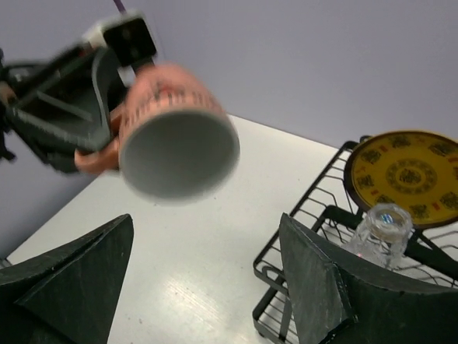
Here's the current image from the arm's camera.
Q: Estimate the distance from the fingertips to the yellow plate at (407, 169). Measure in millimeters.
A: 341 mm from the fingertips.
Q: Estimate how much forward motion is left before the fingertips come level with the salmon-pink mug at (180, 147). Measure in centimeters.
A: About 4.8 cm, forward only.
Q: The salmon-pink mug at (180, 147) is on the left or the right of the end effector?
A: Left, that's it.
